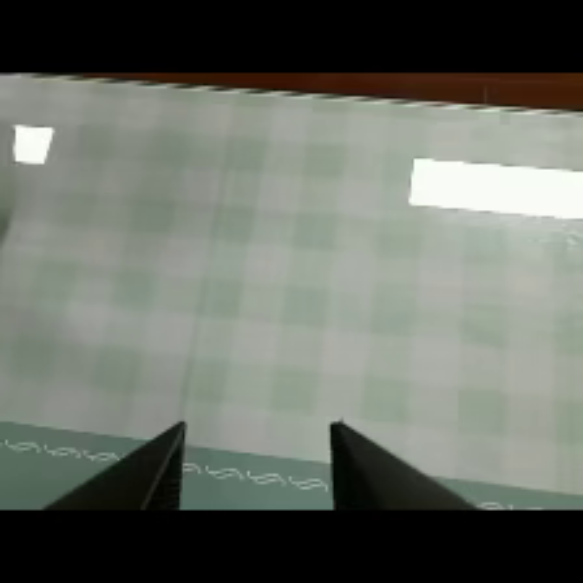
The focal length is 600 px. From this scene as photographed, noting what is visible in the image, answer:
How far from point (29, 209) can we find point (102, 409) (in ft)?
0.712

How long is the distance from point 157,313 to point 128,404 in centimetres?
8.7

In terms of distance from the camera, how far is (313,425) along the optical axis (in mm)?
499

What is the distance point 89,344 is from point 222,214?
0.173 meters

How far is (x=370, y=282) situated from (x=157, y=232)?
20.5cm

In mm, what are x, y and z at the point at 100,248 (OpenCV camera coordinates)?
(-146, -72, 568)

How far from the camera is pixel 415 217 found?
55.0cm

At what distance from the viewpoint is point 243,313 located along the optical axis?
0.537m

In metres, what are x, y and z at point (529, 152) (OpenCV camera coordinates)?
(0.259, -0.161, 0.562)

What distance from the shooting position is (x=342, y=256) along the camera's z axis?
545 mm

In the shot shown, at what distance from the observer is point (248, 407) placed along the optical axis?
1.670 feet

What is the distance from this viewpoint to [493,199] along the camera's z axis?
1.808ft

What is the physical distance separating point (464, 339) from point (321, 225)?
16.4 centimetres

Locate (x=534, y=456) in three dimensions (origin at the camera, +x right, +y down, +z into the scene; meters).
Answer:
(0.223, 0.105, 0.474)

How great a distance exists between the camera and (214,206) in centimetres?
57.0

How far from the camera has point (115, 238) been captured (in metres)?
0.568

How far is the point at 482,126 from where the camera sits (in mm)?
573

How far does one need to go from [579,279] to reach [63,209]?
476 millimetres
